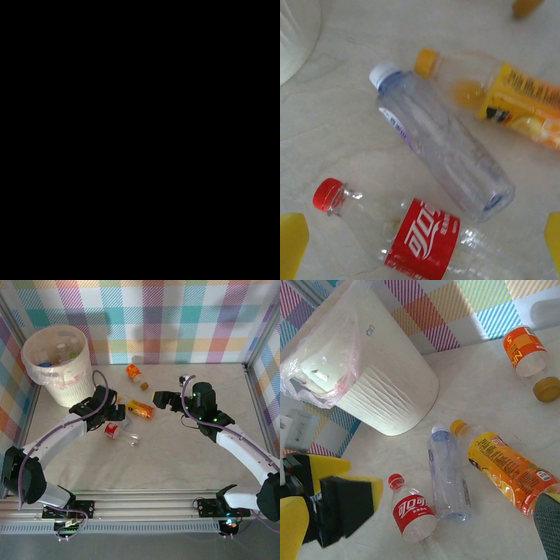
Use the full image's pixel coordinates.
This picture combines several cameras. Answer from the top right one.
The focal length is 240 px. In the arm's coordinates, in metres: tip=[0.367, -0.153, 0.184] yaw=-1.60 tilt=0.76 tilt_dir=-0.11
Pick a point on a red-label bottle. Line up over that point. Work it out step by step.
Red-label bottle: at (418, 240)
Where the gripper would land: (415, 218)
Gap right in the picture ≈ 0.002 m
Gap up in the picture ≈ -0.016 m
Picture right, in the arm's axes = (cos(yaw), sin(yaw)) = (cos(-1.60), sin(-1.60)) = (-0.029, -1.000)
Picture up, in the arm's axes = (-sin(yaw), cos(yaw)) = (1.000, -0.029)
Move = gap right · picture right + gap up · picture up = 0.002 · (-0.029, -1.000) + (-0.016) · (1.000, -0.029) = (-0.016, -0.002) m
New position = tip + move = (0.367, -0.153) + (-0.016, -0.002) = (0.351, -0.155) m
Distance to move = √((-0.016)² + (-0.002)²) = 0.016 m
Already lined up (within 0.02 m)? 0.016 < 0.02, so yes
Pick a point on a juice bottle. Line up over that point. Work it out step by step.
Juice bottle: at (542, 110)
Where the gripper would land: (415, 218)
Gap right in the picture ≈ 0.116 m
Gap up in the picture ≈ 0.092 m
Picture right, in the arm's axes = (cos(yaw), sin(yaw)) = (cos(-1.60), sin(-1.60)) = (-0.029, -1.000)
Picture up, in the arm's axes = (-sin(yaw), cos(yaw)) = (1.000, -0.029)
Move = gap right · picture right + gap up · picture up = 0.116 · (-0.029, -1.000) + 0.092 · (1.000, -0.029) = (0.089, -0.119) m
New position = tip + move = (0.367, -0.153) + (0.089, -0.119) = (0.456, -0.272) m
Distance to move = √(0.089² + (-0.119)²) = 0.149 m
Already lined up (within 0.02 m)? 0.149 ≥ 0.02, so no
